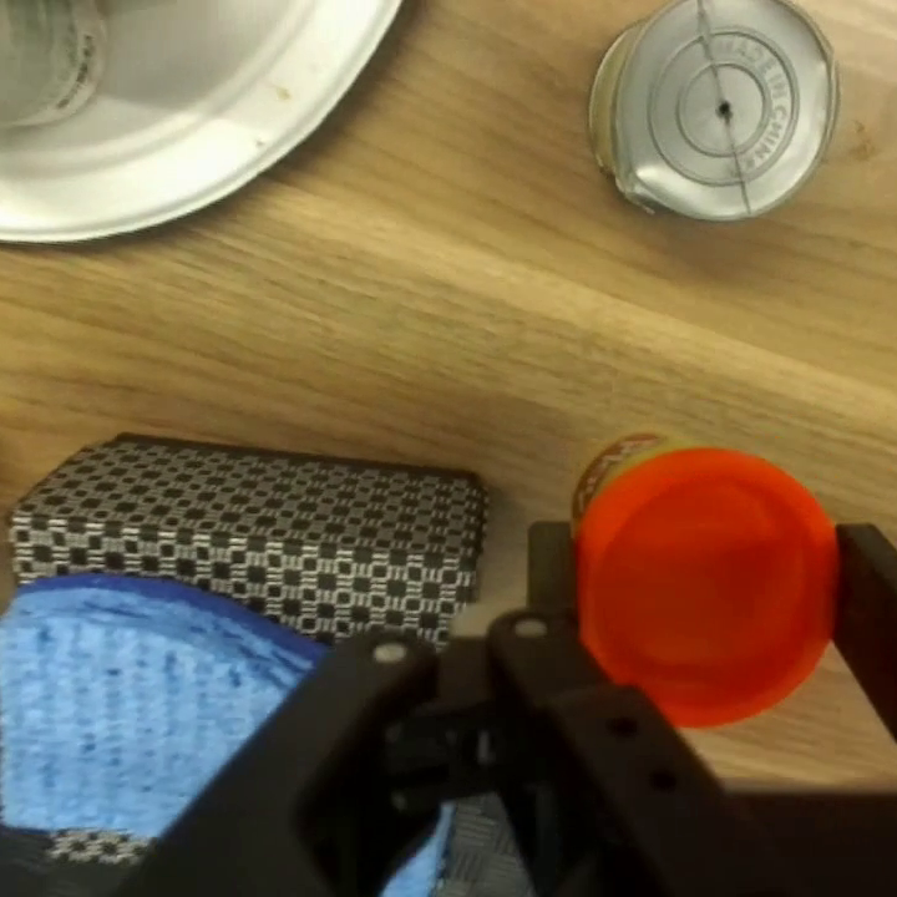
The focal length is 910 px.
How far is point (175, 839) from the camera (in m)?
0.087
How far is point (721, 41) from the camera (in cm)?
17.7
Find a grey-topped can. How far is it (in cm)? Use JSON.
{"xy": [715, 91], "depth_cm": 18.1}
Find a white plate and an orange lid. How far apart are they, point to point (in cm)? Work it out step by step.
White plate: at (233, 70), depth ~ 22.4 cm
Orange lid: at (704, 540), depth ~ 15.9 cm
Difference in the image plane ~ 15.1 cm
Depth difference = 22.4 - 15.9 = 6.5 cm
Straight-line distance = sqrt(difference in the image plane**2 + depth difference**2) = sqrt(15.1**2 + 6.5**2) = 16.4 cm
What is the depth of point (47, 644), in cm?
20.8
